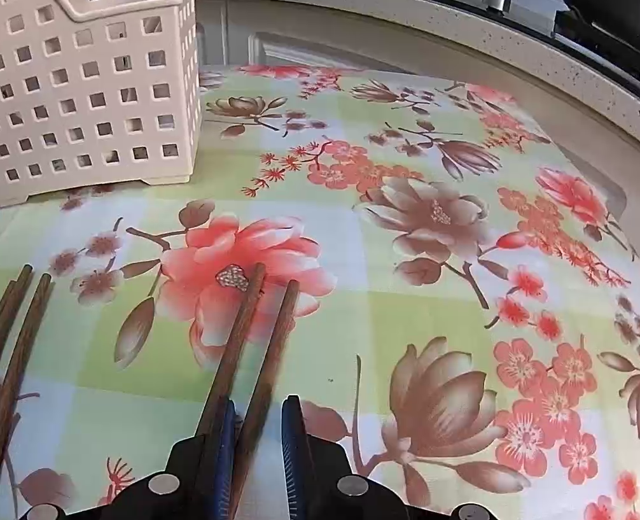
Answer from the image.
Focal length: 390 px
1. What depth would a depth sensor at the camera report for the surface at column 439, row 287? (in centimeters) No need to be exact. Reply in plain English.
The surface at column 439, row 287 sits 18 cm from the camera.
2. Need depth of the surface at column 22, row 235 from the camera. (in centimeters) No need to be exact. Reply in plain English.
The camera sees the surface at column 22, row 235 at a depth of 18 cm.
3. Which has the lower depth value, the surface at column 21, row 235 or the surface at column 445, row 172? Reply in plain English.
Looking at the surface at column 21, row 235 and the surface at column 445, row 172, the camera sits closer to the surface at column 21, row 235.
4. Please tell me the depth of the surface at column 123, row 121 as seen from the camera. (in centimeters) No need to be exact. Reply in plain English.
Relative to the camera, the surface at column 123, row 121 sits at a depth of 18 cm.
